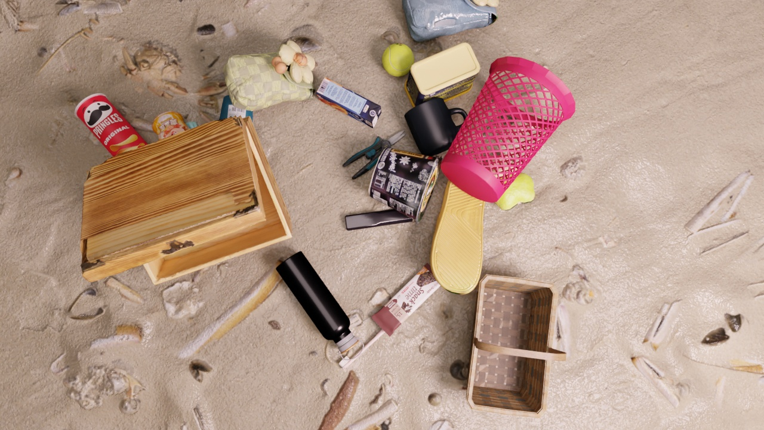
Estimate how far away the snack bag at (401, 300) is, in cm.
108.7
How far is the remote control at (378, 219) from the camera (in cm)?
111.0
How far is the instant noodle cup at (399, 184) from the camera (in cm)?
106.6
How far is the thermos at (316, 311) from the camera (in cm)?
106.8
